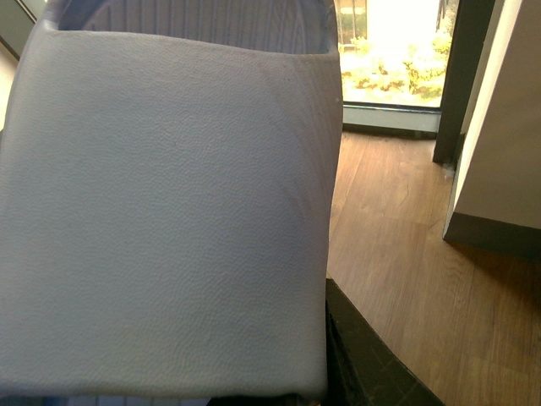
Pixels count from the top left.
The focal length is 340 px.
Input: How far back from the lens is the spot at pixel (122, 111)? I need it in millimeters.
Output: 67 millimeters
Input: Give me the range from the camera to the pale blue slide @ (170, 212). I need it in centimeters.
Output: 6.4 centimeters
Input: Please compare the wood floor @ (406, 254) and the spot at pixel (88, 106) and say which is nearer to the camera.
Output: the spot at pixel (88, 106)
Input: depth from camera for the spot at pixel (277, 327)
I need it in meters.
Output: 0.064 meters
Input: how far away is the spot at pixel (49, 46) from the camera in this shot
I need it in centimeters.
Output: 7.1 centimeters
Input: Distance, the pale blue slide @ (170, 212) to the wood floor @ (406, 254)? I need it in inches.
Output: 27.5 inches
